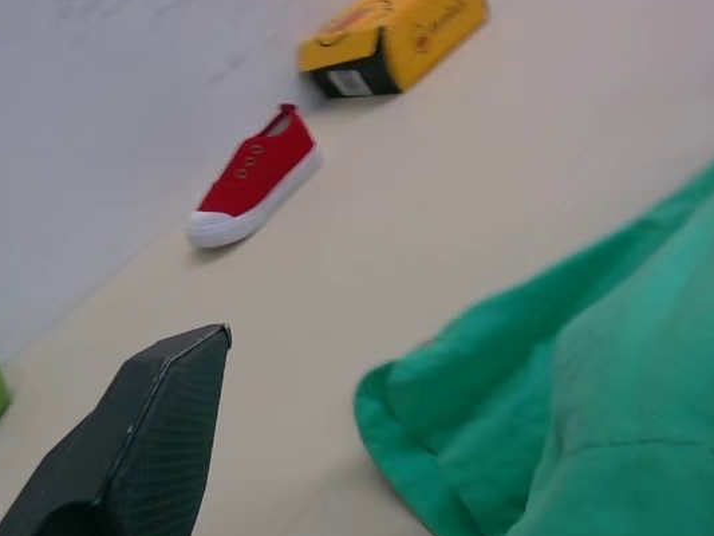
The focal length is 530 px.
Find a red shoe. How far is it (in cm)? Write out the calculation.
Pixel: (253, 180)
Opposite edges: (193, 245), (308, 127)
Size in the image = √((308 - 193)² + (245 - 127)²) = 165 px
Actual size ≈ 16.3 cm
Depth = focal length × actual size / size in the image = 530 × 16.3 / 165 = 52.4 cm
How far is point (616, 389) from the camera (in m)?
0.073
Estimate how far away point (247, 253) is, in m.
0.496
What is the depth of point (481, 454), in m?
0.189
